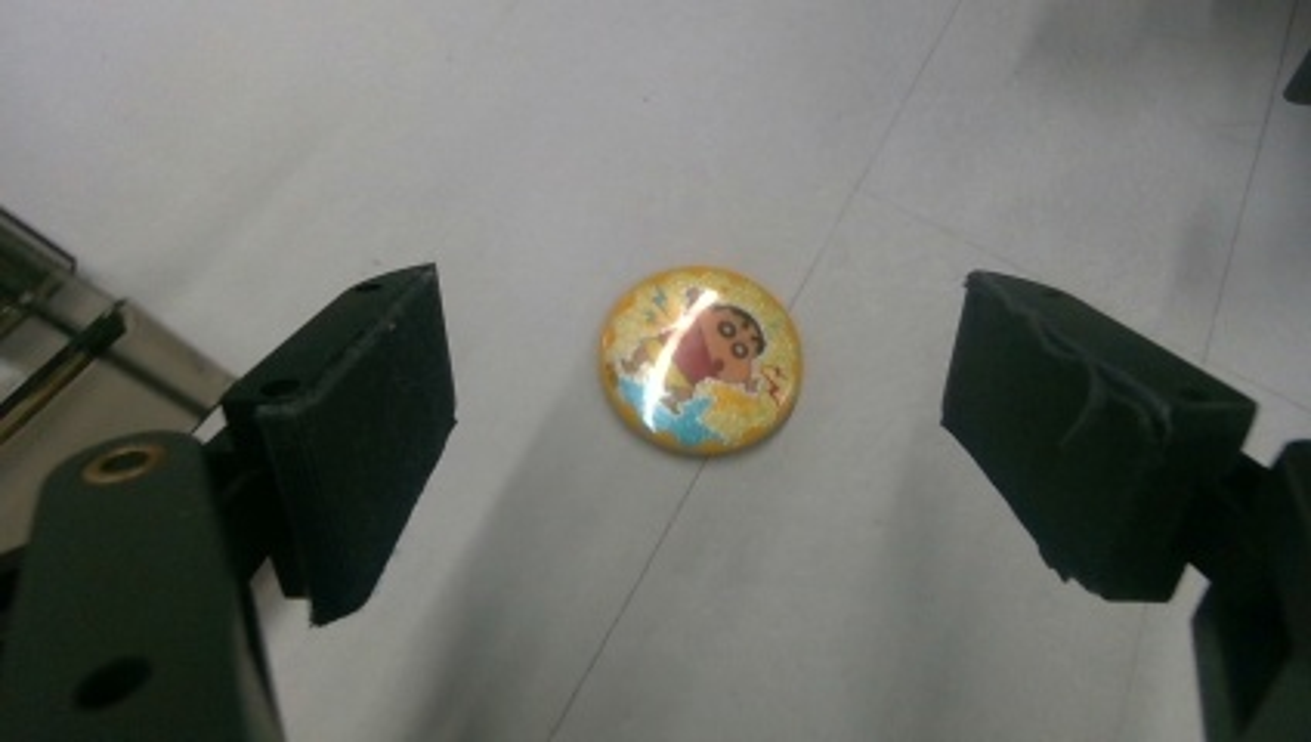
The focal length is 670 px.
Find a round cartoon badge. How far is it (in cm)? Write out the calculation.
Location: (697, 338)
Edges: (601, 360), (799, 360)
Apparent size = 799 - 601 = 198 px
Physical size ~ 4.2 cm
Distance = focal length * physical size / apparent size = 670 * 4.2 / 198 = 14.2 cm
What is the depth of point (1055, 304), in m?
0.085
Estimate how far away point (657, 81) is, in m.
0.182
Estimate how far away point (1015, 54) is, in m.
0.198
